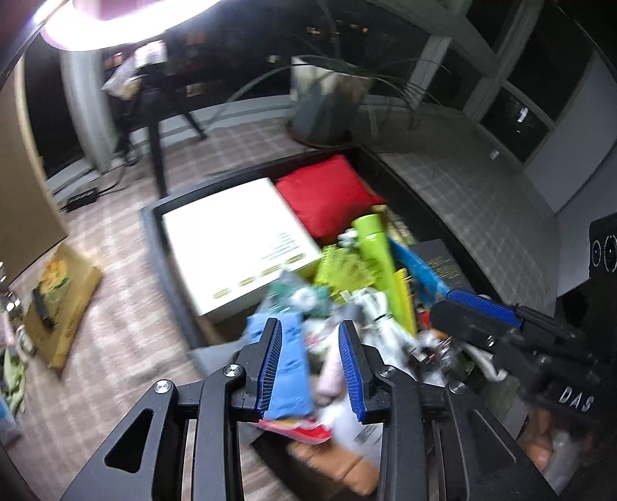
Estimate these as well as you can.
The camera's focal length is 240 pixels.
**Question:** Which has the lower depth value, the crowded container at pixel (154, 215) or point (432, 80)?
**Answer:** crowded container at pixel (154, 215)

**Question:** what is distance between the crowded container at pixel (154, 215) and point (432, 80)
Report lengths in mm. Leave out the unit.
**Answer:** 1024

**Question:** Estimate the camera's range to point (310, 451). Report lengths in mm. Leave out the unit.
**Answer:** 133

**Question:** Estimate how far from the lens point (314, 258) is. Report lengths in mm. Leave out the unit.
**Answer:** 229

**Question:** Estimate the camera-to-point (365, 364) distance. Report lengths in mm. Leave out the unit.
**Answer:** 82

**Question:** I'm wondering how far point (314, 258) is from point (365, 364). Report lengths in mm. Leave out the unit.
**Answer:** 154

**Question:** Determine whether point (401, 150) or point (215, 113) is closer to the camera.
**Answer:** point (215, 113)

